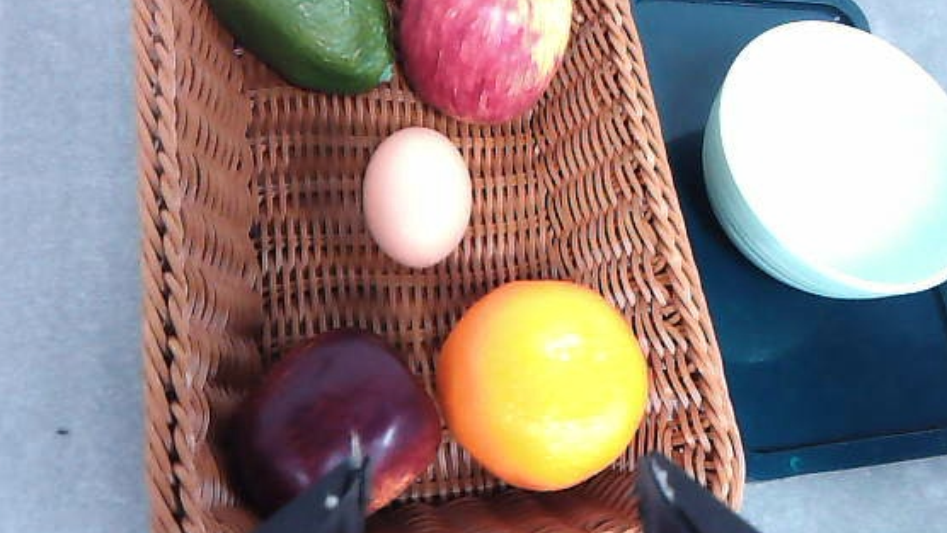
Q: How wide does the hand have to open to take the egg? Use millimetres. No need to be exact.
A: I'd say 42 mm.
Q: teleop here, will the orange fit between the pads at 30 mm open? Write 1 for yes and 0 for no.
A: 0
